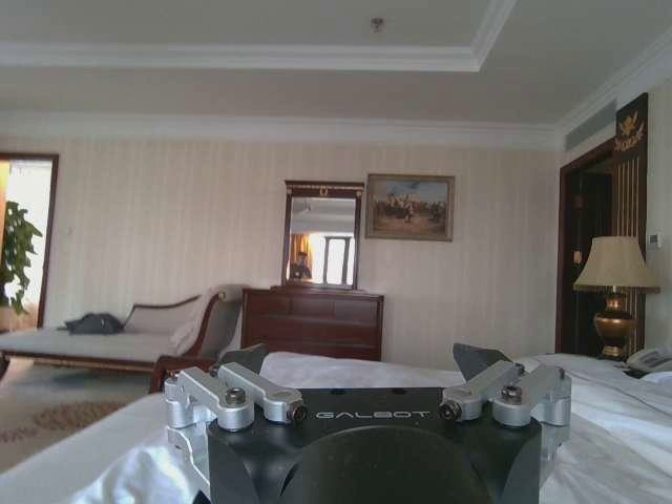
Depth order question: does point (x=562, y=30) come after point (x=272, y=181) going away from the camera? no
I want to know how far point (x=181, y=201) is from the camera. 13 feet
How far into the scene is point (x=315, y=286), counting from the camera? 12 feet
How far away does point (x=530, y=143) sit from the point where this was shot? 12 feet
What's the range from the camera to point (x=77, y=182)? 13 feet
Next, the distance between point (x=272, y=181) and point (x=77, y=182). 6 feet
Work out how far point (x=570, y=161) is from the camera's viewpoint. 11 feet
